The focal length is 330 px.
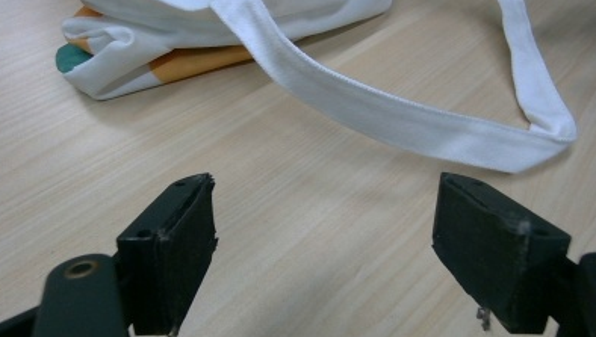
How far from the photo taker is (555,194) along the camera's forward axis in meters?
0.177

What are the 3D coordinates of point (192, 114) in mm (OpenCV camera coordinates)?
(-67, -35, 210)

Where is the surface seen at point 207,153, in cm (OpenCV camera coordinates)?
(-5.2, -0.9, 19.1)

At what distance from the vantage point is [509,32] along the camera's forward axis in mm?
247

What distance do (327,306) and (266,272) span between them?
0.031 meters

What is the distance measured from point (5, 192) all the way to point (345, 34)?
0.818 ft

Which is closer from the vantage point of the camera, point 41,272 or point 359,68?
point 41,272

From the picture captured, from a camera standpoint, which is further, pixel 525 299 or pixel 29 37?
pixel 29 37

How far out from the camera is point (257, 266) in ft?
0.496

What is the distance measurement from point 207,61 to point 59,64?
0.099 meters

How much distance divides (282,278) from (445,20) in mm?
262

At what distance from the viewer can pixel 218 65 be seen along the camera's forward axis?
233 millimetres

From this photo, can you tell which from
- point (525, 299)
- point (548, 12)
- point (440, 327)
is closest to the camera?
point (525, 299)

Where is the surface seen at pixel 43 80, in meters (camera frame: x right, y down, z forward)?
(-0.182, -0.063, 0.233)

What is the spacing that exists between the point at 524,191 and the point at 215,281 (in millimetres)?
168

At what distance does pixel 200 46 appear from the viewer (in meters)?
0.217

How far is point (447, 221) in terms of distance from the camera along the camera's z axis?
0.089m

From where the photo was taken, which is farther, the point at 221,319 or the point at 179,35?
the point at 179,35

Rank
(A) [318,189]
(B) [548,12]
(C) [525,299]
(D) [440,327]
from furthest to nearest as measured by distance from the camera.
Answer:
(B) [548,12] > (A) [318,189] > (D) [440,327] > (C) [525,299]

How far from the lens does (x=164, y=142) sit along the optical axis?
0.195m

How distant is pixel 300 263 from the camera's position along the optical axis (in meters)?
0.152

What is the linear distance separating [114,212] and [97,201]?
12mm

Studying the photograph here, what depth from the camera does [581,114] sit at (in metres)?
0.215
